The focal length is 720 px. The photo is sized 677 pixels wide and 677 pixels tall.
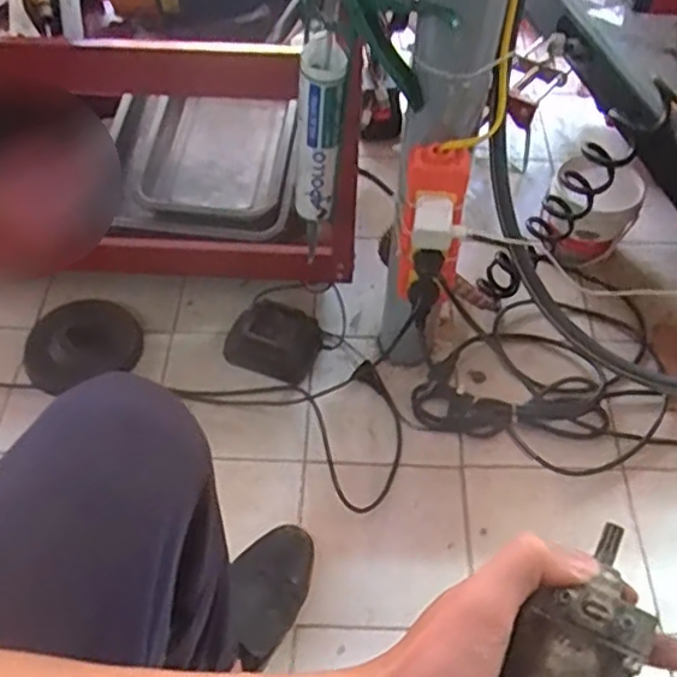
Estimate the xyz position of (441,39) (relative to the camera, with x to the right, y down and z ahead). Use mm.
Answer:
(88, -254, 607)

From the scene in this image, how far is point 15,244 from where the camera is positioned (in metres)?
1.17

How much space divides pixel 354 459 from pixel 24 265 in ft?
2.30

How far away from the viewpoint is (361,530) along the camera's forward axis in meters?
0.83

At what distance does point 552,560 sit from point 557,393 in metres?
0.68

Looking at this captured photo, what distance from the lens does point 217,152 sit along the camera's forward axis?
1.08 meters

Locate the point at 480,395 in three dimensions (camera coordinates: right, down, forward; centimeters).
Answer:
(18.4, 7.4, 93.2)

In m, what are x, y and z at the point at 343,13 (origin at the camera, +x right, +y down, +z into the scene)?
(0.004, -0.293, 0.647)

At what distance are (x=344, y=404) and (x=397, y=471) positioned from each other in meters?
0.12

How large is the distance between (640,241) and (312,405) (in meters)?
0.55

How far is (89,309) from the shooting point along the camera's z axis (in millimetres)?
998

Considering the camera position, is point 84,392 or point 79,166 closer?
point 84,392

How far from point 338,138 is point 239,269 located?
32.8cm

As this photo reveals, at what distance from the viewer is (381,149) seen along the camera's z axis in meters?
1.20

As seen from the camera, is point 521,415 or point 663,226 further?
point 663,226

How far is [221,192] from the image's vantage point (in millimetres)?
1053

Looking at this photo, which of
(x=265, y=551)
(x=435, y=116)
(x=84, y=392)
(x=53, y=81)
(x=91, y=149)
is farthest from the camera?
(x=91, y=149)

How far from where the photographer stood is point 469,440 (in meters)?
0.91

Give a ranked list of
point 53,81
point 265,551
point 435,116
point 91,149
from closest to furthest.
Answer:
point 435,116, point 265,551, point 53,81, point 91,149

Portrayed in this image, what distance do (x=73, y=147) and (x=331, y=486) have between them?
61.0cm

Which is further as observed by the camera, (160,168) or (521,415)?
(160,168)

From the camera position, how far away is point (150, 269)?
1016mm

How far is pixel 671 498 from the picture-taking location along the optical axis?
851mm
